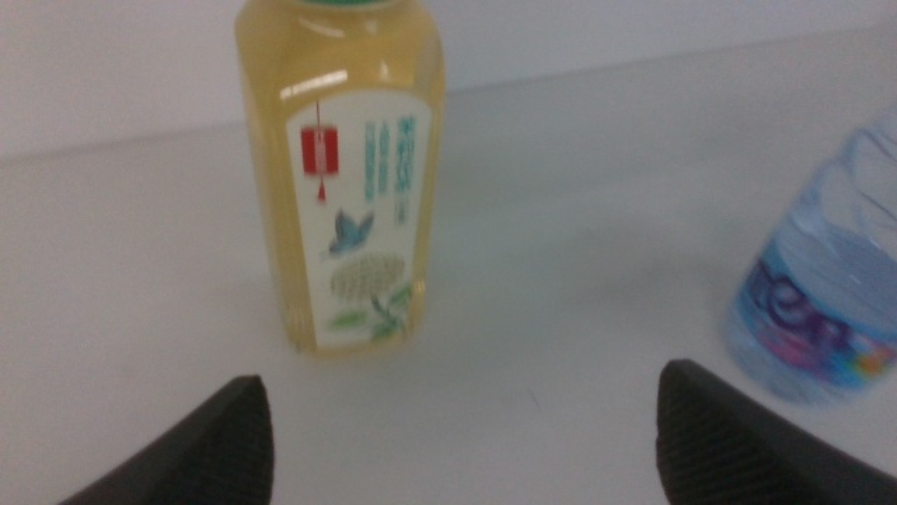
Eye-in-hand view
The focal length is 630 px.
Question: Suppose you drive the end effector forward by 4cm. Would you still come up short of the yellow tea bottle at (344, 167)?
A) No B) Yes
Answer: B

Question: Relative to the gripper, is the yellow tea bottle at (344, 167) on the left?
A) No B) Yes
Answer: B

